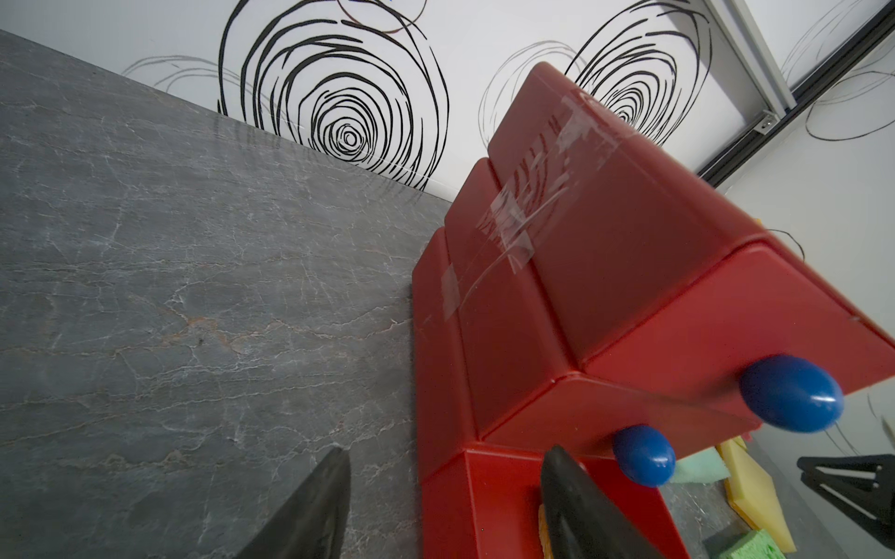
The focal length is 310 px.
sideways alignment to the blue knob at x=790, y=392:
right 13.8cm
the blue knob at x=790, y=392 approach depth from the fingertips:
3.0cm
